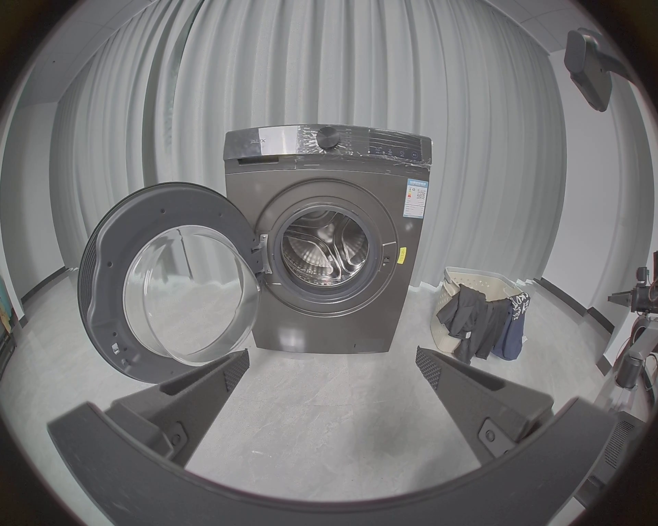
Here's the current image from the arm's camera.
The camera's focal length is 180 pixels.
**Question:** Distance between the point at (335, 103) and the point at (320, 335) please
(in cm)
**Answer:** roughly 115.9cm

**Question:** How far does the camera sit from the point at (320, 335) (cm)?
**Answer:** Its depth is about 67.1cm.

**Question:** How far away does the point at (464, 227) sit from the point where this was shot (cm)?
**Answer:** Somewhere near 109.8cm.

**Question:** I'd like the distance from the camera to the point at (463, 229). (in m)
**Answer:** It's 1.108m away.

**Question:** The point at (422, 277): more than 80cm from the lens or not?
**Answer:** Yep

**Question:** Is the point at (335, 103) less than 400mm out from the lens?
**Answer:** Nope

